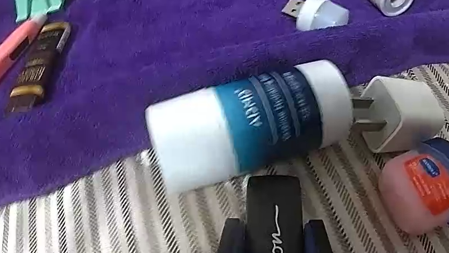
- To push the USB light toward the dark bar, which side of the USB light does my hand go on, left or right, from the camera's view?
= right
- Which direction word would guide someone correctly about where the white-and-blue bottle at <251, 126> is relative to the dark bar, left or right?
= right
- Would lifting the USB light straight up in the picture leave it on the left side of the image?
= no
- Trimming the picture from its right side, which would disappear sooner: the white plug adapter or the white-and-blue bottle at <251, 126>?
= the white plug adapter
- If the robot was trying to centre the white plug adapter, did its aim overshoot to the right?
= no
